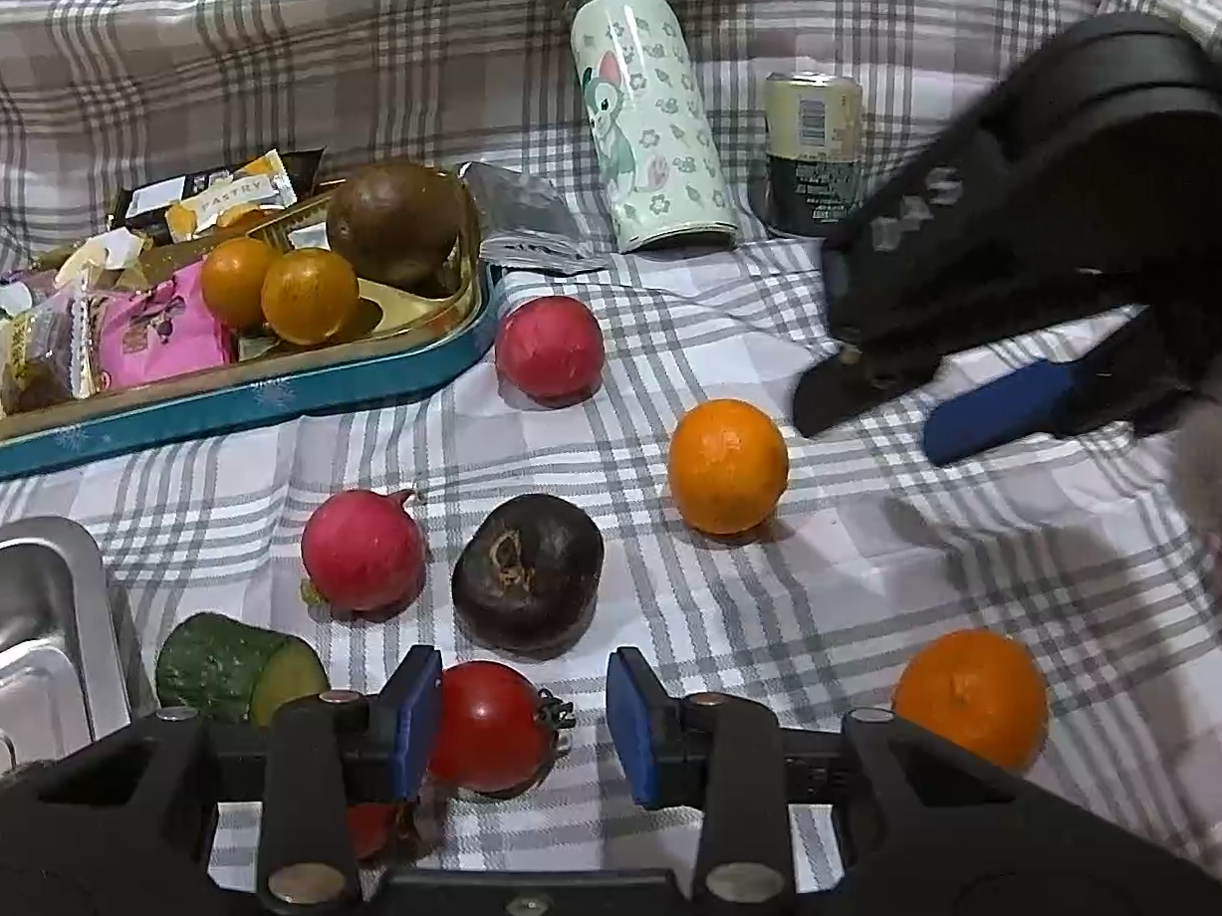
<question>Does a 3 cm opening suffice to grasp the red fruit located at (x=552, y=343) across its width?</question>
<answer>No</answer>
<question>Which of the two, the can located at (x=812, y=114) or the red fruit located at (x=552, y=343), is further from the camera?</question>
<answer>The can</answer>
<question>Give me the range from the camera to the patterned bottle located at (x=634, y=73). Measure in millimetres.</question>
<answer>338 mm</answer>
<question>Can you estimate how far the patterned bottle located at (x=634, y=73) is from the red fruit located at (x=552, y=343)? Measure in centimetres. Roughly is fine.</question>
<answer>18 cm</answer>
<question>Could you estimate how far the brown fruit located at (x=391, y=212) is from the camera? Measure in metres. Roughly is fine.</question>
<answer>0.30 m</answer>
